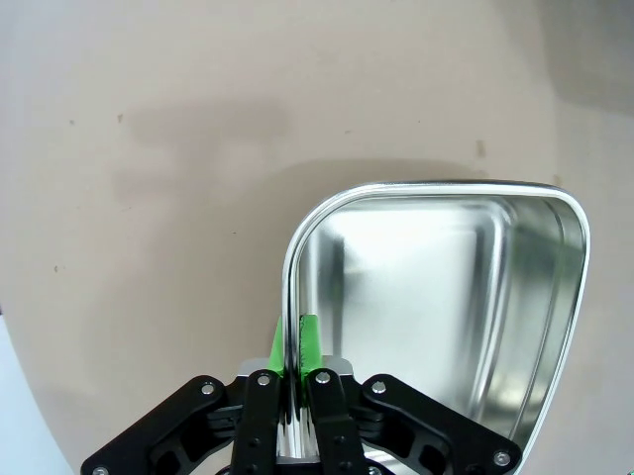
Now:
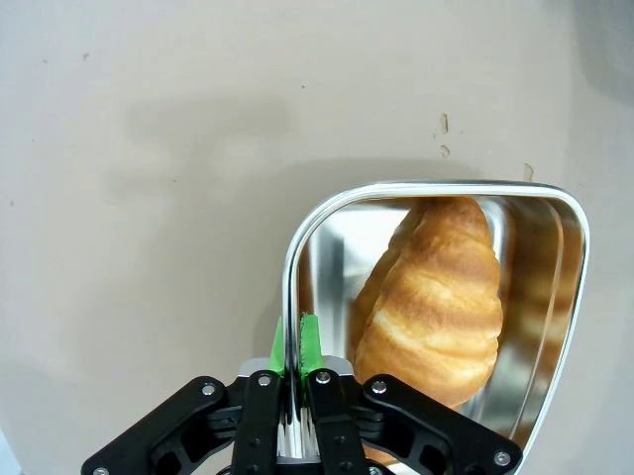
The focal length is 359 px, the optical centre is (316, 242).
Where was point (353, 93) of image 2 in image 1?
[389, 132]
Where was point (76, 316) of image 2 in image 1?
[148, 364]
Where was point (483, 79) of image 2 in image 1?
[504, 100]
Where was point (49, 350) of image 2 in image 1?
[121, 398]
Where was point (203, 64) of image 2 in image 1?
[244, 118]
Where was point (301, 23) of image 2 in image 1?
[332, 67]
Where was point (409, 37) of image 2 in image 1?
[434, 69]
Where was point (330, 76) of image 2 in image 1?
[367, 118]
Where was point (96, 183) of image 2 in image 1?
[154, 242]
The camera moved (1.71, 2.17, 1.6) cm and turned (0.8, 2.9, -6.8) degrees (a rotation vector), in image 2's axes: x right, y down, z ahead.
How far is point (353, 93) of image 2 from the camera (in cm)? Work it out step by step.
In image 1: (389, 132)
Lens distortion: too large to triangulate
Depth ≈ 16.0 cm
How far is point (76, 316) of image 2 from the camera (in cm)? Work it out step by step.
In image 1: (148, 364)
Lens distortion: too large to triangulate
Depth ≈ 17.1 cm
